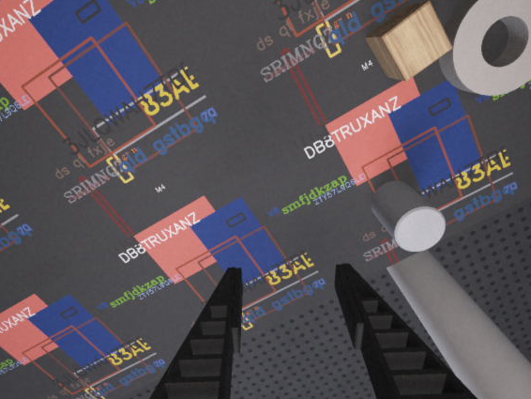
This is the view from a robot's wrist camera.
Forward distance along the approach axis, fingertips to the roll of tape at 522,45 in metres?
0.147 m
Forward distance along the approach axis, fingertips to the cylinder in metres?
0.104 m
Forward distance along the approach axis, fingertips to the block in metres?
0.125 m
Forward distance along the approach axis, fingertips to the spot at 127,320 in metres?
0.144 m
